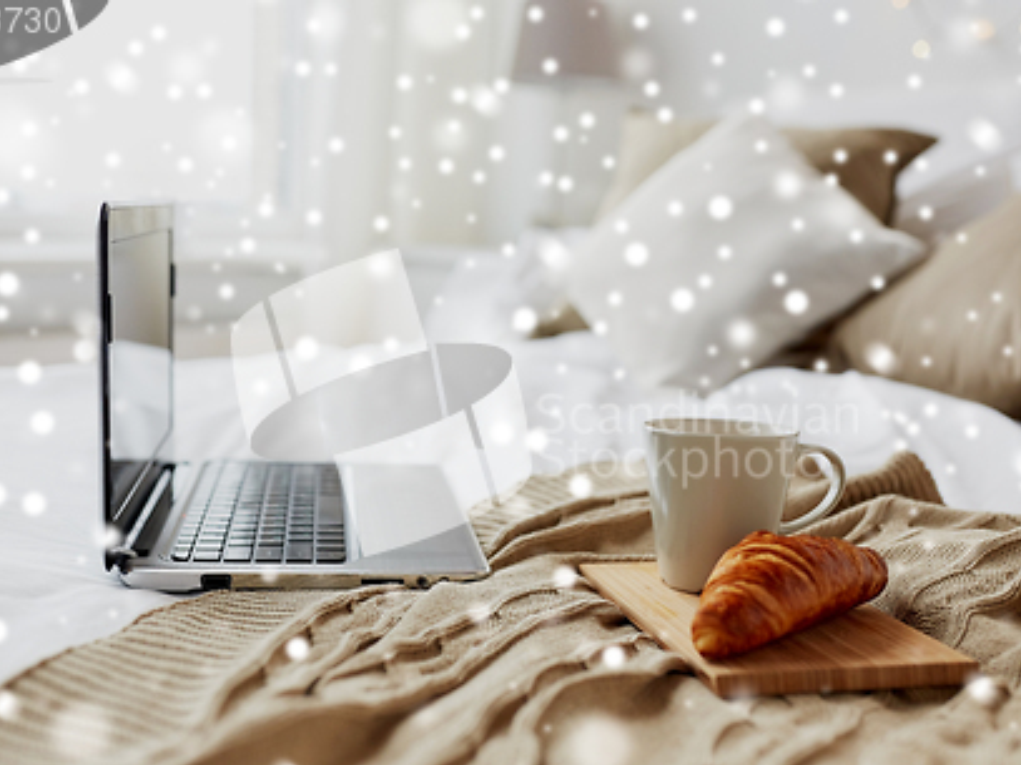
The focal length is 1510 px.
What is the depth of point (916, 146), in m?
1.85
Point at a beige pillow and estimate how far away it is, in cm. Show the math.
Pixel: (816, 146)
Edges: (620, 151), (929, 146)
Size in the image = √((929 − 620)² + (151 − 146)²) = 309 px
Actual size ≈ 37.4 cm
Depth = focal length × actual size / size in the image = 1510 × 37.4 / 309 = 182.8 cm
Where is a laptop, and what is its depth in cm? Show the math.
Pixel: (224, 495)
Edges: (99, 224), (339, 585)
Size in the image = √((339 − 99)² + (585 − 224)²) = 433 px
Actual size ≈ 30.7 cm
Depth = focal length × actual size / size in the image = 1510 × 30.7 / 433 = 107.1 cm
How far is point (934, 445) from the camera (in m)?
1.34
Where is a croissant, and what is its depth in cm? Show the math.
Pixel: (781, 590)
Edges: (693, 620), (879, 555)
Size in the image = √((879 − 693)² + (620 − 555)²) = 197 px
Actual size ≈ 11.1 cm
Depth = focal length × actual size / size in the image = 1510 × 11.1 / 197 = 85.1 cm
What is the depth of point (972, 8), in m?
2.06
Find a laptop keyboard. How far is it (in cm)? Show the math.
Pixel: (264, 515)
Edges: (181, 525), (342, 510)
Size in the image = √((342 − 181)² + (525 − 510)²) = 162 px
Actual size ≈ 11.5 cm
Depth = focal length × actual size / size in the image = 1510 × 11.5 / 162 = 107.2 cm
